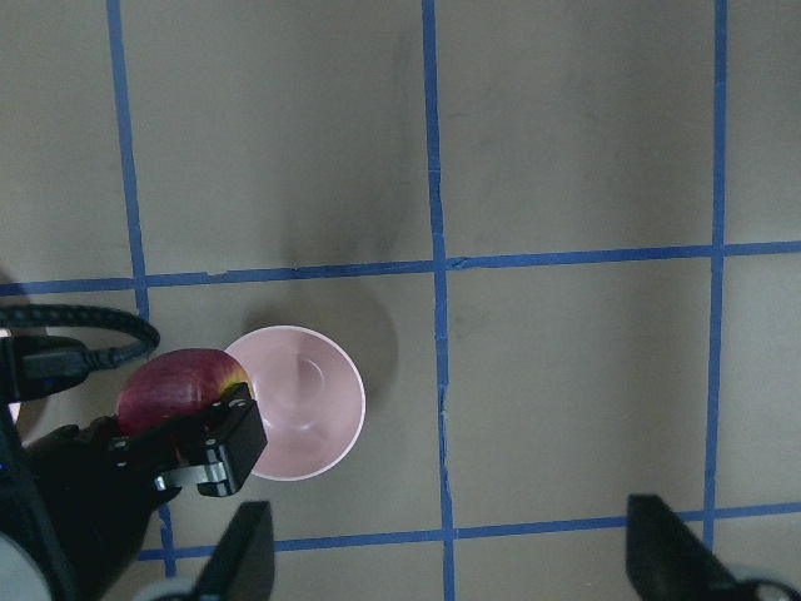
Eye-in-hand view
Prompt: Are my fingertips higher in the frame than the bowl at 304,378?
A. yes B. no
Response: B. no

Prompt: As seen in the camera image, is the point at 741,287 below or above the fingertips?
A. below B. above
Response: B. above

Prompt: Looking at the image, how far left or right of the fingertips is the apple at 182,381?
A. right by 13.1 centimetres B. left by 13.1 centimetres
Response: B. left by 13.1 centimetres

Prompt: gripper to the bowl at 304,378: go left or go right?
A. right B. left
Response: B. left

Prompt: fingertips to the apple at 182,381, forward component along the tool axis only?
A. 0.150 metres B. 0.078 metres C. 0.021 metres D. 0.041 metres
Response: A. 0.150 metres

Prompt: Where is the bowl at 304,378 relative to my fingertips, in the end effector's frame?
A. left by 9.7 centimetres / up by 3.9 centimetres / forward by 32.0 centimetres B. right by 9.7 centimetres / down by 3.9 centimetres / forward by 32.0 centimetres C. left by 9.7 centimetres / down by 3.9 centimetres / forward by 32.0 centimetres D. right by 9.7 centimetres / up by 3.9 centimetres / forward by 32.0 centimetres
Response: C. left by 9.7 centimetres / down by 3.9 centimetres / forward by 32.0 centimetres

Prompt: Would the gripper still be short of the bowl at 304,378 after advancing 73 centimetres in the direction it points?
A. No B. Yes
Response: A. No

